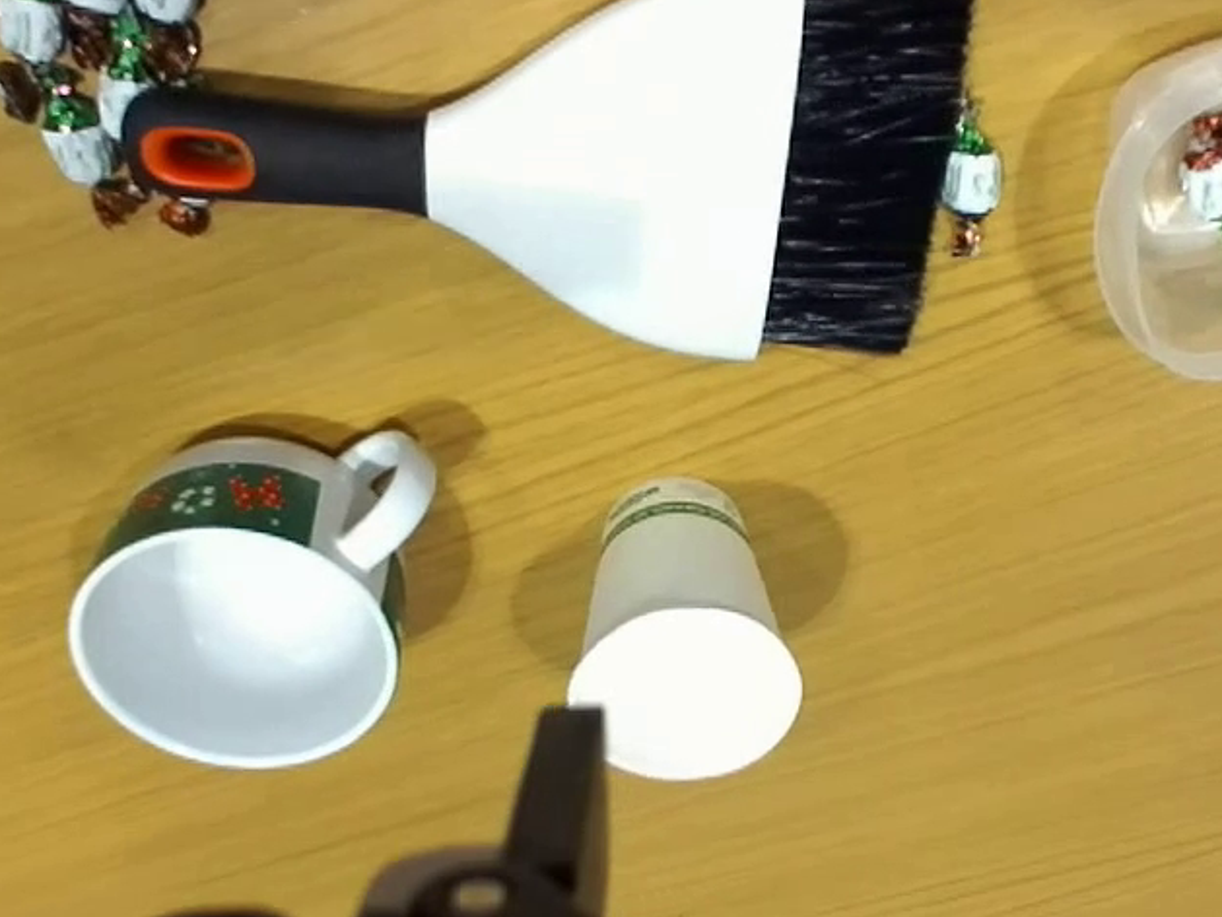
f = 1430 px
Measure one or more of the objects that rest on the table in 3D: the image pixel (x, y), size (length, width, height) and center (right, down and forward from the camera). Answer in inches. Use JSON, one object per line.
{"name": "white and green mug", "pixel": [243, 609], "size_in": [5.6, 4.7, 3.5], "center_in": [-5.6, 1.7, 23.0]}

